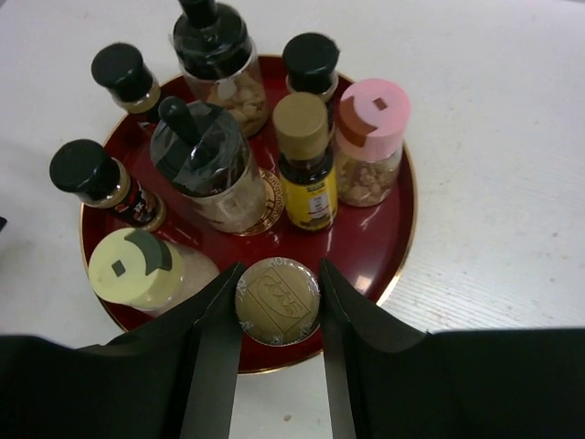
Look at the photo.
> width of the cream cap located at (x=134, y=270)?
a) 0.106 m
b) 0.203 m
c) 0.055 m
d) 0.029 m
c) 0.055 m
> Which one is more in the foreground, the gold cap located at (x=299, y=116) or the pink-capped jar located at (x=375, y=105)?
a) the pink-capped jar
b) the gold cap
b) the gold cap
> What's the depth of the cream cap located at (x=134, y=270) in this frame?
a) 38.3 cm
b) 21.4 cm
b) 21.4 cm
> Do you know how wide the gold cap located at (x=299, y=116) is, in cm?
2.7 cm
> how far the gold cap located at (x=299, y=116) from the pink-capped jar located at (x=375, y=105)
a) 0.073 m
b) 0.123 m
a) 0.073 m
